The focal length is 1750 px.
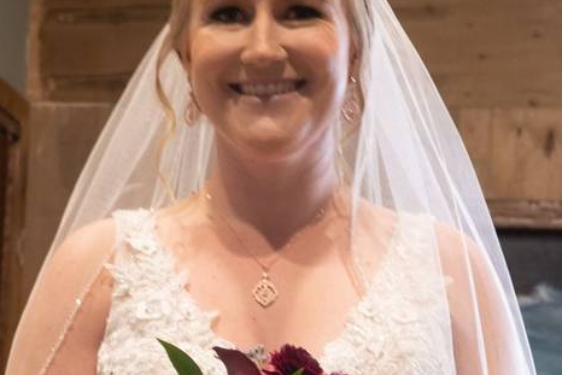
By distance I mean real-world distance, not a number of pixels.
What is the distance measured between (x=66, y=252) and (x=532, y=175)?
306cm

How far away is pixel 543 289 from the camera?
5.09m

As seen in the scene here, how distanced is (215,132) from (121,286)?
0.75 feet

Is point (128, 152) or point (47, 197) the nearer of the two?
point (128, 152)

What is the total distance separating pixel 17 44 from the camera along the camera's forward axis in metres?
5.23

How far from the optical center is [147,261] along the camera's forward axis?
87.8 inches

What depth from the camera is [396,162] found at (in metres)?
2.52

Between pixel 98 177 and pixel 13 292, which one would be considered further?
pixel 13 292

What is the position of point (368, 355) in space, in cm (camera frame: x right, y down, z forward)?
(11, 20, 212)

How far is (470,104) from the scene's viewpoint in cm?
515

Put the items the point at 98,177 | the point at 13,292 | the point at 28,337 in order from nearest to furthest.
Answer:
the point at 28,337 < the point at 98,177 < the point at 13,292

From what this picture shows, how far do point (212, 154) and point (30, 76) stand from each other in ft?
9.32

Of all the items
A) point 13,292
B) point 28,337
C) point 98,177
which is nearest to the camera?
point 28,337

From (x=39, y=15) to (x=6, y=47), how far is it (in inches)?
10.7

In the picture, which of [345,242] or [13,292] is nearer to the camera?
[345,242]

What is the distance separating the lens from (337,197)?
2.33m

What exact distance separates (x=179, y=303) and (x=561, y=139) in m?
3.09

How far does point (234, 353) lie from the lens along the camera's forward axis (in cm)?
166

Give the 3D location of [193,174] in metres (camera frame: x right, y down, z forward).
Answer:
(-0.13, -0.02, 2.61)

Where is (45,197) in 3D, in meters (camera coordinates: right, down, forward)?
(-0.71, 0.03, 5.29)

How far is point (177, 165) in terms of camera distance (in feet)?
8.53

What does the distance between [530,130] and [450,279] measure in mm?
2937

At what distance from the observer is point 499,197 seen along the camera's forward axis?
511 centimetres
